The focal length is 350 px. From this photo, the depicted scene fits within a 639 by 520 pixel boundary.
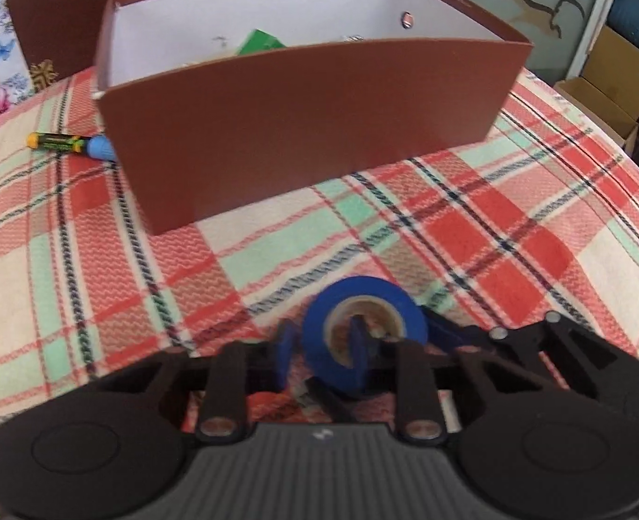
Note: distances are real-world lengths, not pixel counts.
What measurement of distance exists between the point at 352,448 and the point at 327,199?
174mm

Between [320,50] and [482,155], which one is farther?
[482,155]

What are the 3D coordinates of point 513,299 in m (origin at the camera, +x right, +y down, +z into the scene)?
(0.109, 0.023, 0.175)

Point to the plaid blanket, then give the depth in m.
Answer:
(492, 233), 0.204 m

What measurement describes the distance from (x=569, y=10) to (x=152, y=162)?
4.215 ft

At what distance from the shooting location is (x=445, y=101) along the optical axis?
0.200 meters

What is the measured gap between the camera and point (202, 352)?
15.6 cm

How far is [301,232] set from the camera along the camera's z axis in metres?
0.198

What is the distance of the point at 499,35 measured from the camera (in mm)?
205

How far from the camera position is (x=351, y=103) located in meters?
0.170

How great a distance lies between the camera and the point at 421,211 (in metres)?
0.214

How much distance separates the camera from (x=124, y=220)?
0.644 feet

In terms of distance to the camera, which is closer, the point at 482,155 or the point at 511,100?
the point at 482,155

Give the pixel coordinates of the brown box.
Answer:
(311, 129)

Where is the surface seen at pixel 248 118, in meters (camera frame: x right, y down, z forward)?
(-0.034, -0.066, 0.151)

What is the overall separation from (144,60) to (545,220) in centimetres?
35.0

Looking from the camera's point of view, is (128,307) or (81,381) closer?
(81,381)

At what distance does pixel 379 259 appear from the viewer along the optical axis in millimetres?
189

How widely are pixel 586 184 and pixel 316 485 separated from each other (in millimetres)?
329
